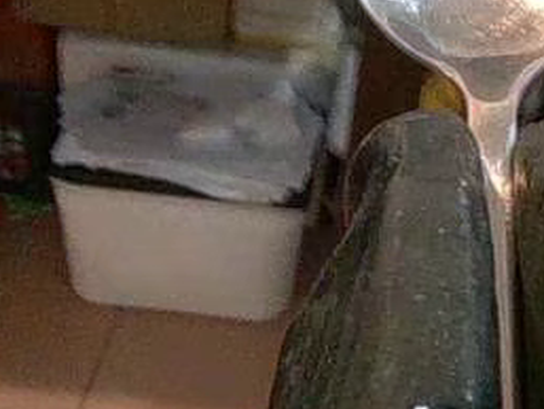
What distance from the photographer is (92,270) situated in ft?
3.897

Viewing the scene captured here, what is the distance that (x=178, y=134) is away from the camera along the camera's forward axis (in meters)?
1.082

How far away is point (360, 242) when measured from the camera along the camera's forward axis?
7.1 cm

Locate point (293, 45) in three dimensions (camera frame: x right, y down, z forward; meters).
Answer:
(0.032, -0.230, 1.237)

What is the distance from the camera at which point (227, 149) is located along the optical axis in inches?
42.02

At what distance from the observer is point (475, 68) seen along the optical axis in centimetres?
11.5

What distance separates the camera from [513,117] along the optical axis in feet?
0.370

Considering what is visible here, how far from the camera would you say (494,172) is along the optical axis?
0.110 metres

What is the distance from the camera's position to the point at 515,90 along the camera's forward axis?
0.113 meters

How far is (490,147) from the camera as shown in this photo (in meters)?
0.111

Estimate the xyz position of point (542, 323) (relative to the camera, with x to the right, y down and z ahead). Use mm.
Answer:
(22, 10, 69)
